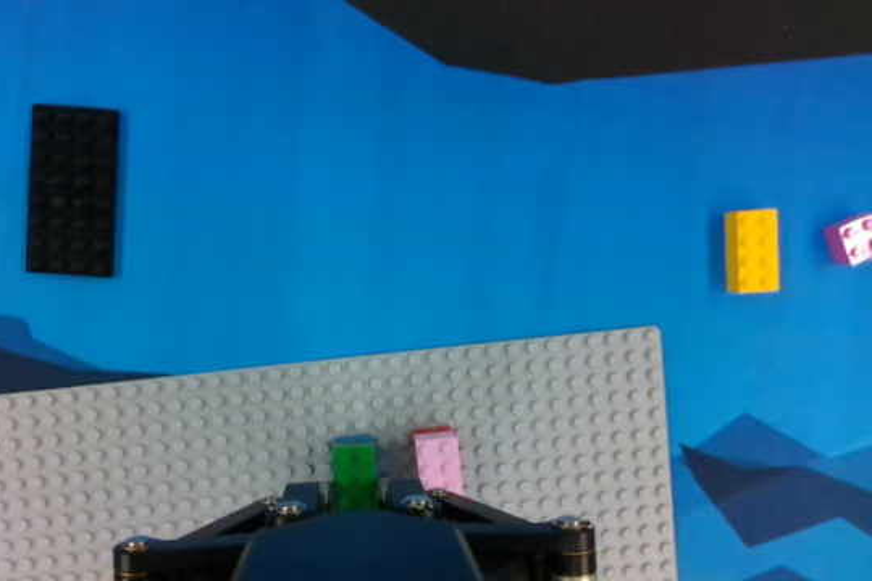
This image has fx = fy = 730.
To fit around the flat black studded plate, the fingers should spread thirty-four millimetres.
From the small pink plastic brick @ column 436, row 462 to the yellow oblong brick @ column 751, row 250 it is one hundred fifty millimetres.
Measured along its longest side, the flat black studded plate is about sixty-four millimetres.
